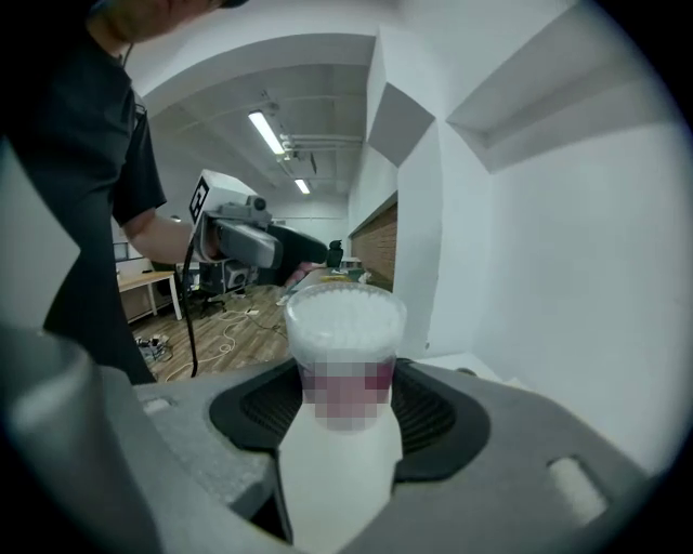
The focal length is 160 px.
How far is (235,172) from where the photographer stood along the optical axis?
3255 millimetres

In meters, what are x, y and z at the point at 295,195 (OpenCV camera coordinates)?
(-1.770, -2.772, 4.988)

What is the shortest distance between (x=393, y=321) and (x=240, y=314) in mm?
2872

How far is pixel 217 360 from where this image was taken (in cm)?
124.3

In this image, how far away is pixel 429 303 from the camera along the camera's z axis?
0.486 m

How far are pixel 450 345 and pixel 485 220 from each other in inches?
17.21

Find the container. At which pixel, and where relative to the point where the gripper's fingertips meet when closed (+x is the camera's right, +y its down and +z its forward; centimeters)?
(343, 334), offset (0.5, -2.6, -3.1)

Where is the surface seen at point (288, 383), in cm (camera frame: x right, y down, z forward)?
(-3.5, 6.2, 8.3)

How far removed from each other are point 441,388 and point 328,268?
2.127 meters

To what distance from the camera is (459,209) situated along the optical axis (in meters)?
0.407

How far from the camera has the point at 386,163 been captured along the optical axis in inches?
43.86

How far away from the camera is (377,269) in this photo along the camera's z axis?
203.2cm

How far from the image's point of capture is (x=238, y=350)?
1.472 meters

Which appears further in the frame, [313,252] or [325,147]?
[325,147]

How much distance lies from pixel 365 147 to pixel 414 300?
2.436m

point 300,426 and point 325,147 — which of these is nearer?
point 300,426

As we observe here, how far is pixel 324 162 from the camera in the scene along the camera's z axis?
3.443 m

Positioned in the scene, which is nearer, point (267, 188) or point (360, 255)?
point (360, 255)
